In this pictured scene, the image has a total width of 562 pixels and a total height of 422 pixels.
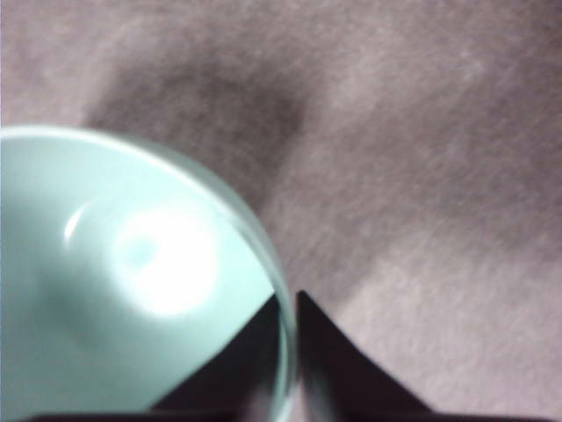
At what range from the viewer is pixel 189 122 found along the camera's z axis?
0.463 ft

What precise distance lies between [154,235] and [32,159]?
45 mm

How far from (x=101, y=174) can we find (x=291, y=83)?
0.07m

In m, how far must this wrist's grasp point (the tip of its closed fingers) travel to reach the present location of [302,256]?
0.03

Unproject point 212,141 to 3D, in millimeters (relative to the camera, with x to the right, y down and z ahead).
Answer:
(-27, -25, 142)

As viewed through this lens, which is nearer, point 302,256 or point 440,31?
point 440,31

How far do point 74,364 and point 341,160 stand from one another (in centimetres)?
12.2

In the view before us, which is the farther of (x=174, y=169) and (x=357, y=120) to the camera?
(x=357, y=120)

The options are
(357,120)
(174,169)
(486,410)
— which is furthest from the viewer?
(486,410)

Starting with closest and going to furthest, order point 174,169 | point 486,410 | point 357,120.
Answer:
point 174,169, point 357,120, point 486,410

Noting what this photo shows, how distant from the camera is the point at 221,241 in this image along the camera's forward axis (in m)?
0.14

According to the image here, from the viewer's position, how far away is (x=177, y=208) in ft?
0.46

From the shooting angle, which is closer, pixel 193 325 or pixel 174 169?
pixel 174 169

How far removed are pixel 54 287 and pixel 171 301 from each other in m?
0.04

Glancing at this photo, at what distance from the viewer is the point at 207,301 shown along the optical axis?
14.8 cm

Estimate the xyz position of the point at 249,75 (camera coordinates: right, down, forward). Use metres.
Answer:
(-0.013, -0.045, 0.133)

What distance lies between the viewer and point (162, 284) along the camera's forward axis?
0.492 feet

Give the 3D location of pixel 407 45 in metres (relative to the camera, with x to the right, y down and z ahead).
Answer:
(0.037, -0.052, 0.125)

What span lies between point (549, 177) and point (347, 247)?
7.2 cm

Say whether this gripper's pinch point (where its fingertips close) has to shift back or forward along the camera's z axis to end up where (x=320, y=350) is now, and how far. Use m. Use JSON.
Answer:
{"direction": "back", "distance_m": 0.037}

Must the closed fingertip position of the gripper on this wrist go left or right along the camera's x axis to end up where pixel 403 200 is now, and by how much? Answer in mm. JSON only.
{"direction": "right", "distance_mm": 40}

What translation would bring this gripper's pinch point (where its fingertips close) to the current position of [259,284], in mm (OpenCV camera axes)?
(-11, -5, 10)

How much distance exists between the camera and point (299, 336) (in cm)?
10.9

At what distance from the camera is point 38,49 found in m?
0.14

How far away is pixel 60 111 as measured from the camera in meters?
0.14

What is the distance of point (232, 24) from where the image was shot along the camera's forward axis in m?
0.13

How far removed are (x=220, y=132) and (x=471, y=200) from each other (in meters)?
0.09
